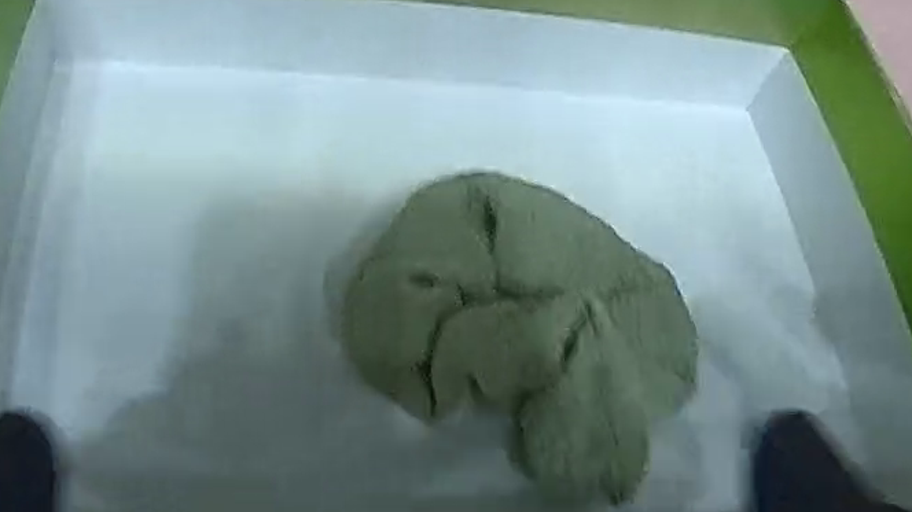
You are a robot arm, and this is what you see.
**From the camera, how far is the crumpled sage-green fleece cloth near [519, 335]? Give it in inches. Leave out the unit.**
8.2

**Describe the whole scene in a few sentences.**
A shallow box with a pale interior and a bright green rim fills most of the view. A soft-looking, creased grey-green lump lies inside it, with one lobe sticking out toward the bottom of the photo. Two dark gripper tips show at the lower left and lower right.

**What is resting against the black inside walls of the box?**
The inside walls of the box aren't black; they are white or very pale.

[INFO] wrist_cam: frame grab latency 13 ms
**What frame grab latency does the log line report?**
The log line reports a frame grab latency of 13 ms.

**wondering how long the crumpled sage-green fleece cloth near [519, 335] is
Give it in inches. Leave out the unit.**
3.9

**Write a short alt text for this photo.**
A creased grey-green lump lies in a white-lined box with a green rim, between two dark gripper tips.

